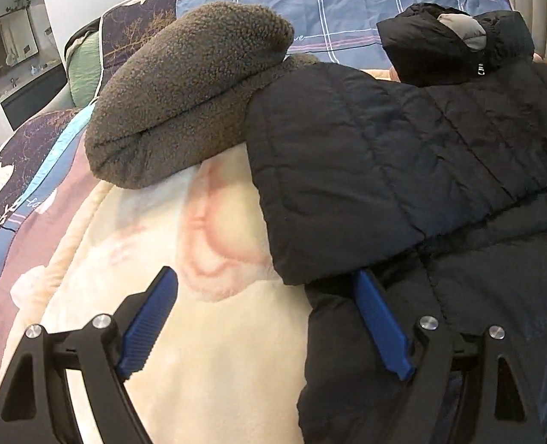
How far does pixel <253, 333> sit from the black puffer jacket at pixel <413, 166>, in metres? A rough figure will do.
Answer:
about 0.13 m
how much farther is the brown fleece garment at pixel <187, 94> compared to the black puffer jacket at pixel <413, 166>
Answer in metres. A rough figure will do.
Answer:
about 0.09 m
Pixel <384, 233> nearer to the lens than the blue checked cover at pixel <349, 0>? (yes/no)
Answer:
yes
